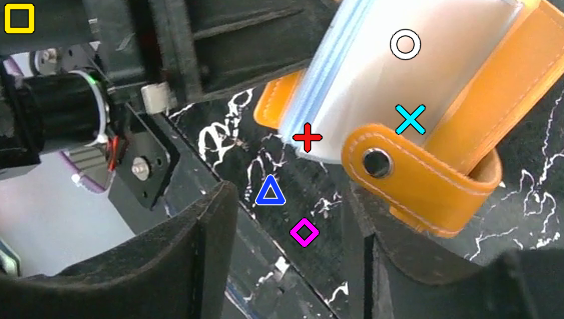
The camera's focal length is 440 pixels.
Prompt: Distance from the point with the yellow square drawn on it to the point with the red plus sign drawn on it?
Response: Roughly 10.4cm.

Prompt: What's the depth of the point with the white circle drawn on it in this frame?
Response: Roughly 15.5cm.

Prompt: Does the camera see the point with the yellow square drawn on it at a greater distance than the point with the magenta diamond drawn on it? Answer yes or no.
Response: No.

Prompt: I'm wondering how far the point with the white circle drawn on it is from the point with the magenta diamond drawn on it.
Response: Roughly 15.4cm.

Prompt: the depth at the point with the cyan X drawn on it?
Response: Roughly 17.0cm.

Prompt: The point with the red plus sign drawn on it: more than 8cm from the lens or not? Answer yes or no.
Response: Yes.

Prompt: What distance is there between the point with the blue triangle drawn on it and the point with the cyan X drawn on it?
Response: Roughly 13.4cm.

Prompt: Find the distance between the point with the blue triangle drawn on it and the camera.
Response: Roughly 28.6cm.

